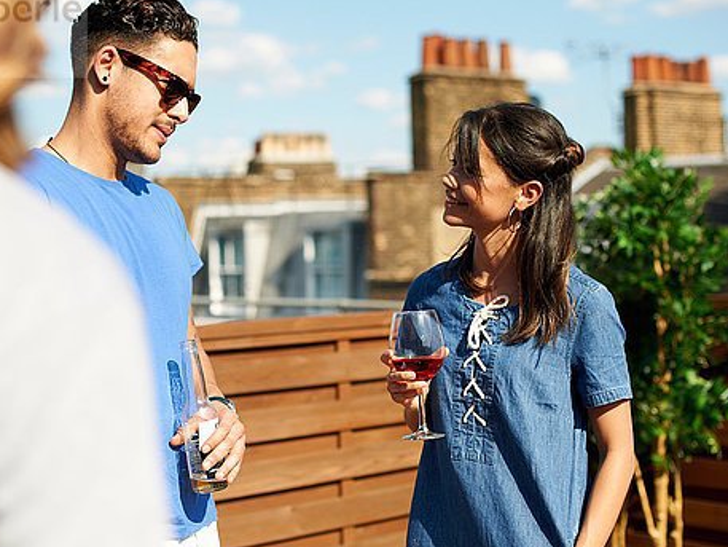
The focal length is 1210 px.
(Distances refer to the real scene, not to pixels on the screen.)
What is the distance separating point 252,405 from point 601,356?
212 cm

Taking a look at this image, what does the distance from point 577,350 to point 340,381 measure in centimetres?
226

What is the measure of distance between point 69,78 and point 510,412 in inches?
48.6

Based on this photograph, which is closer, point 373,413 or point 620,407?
point 620,407

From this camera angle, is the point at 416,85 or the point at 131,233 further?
the point at 416,85

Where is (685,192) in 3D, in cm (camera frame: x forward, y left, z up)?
(516, -136, 34)

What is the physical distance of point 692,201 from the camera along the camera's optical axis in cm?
526

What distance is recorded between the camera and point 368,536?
5010 millimetres

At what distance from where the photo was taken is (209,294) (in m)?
29.7

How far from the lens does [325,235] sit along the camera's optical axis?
1200 inches

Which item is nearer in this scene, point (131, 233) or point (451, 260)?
point (131, 233)

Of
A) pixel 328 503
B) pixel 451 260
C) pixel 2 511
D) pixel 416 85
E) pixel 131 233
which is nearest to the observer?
pixel 2 511

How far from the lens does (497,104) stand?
2.87 metres

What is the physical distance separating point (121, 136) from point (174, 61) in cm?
22

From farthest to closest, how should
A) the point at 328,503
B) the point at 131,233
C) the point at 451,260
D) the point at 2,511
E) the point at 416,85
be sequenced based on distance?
the point at 416,85 > the point at 328,503 > the point at 451,260 > the point at 131,233 > the point at 2,511

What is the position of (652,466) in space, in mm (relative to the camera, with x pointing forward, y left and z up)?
(5167, -1222, -817)

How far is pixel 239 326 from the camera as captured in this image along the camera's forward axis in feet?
14.8

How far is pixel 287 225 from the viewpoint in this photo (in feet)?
99.0

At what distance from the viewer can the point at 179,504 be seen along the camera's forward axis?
2467 mm

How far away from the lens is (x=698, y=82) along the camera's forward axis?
27054mm

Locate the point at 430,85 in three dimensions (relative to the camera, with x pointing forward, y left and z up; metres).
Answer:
(23.05, -1.27, 3.57)

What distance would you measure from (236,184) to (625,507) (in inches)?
961

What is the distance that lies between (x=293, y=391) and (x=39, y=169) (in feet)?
7.86
